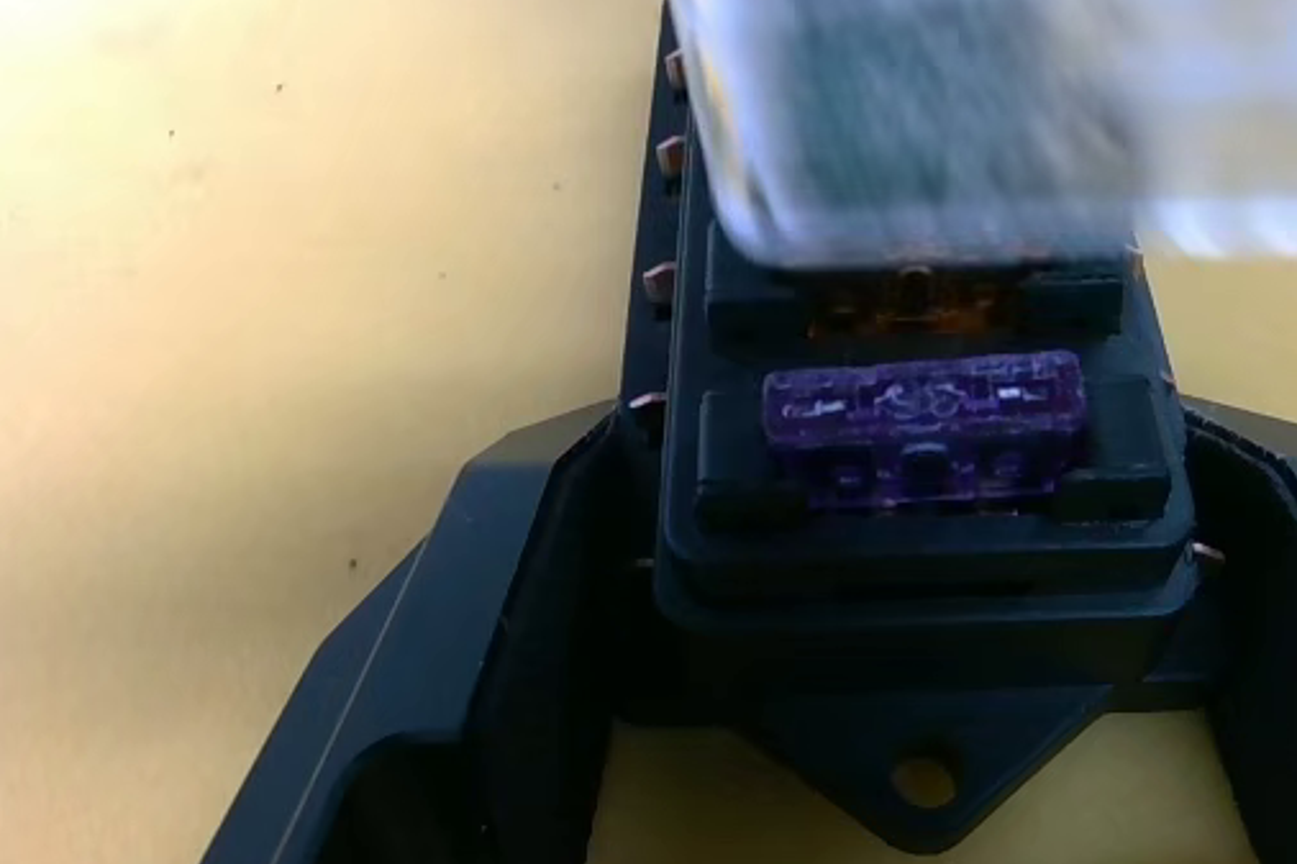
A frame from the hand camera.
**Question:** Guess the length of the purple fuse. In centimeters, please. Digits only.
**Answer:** 2.1

